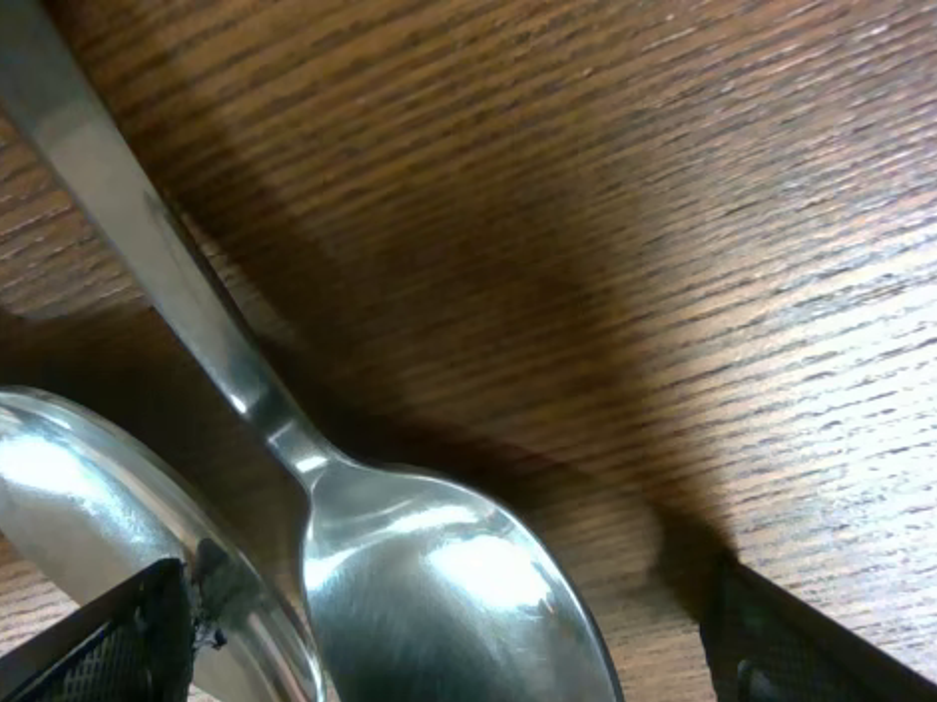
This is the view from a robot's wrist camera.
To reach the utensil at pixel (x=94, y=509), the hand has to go left.
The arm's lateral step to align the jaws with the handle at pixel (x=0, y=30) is 5 centimeters left.
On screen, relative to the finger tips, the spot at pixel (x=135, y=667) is lower.
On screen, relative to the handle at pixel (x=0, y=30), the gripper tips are lower.
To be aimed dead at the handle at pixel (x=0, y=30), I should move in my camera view up.
